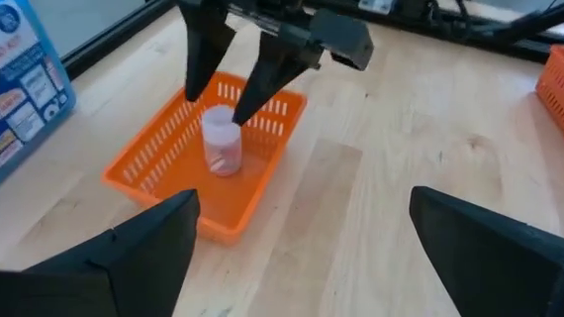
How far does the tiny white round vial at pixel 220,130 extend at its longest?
7 cm or so.

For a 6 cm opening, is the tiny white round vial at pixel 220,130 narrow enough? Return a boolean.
True

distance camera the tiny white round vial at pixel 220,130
Roughly 26 cm.

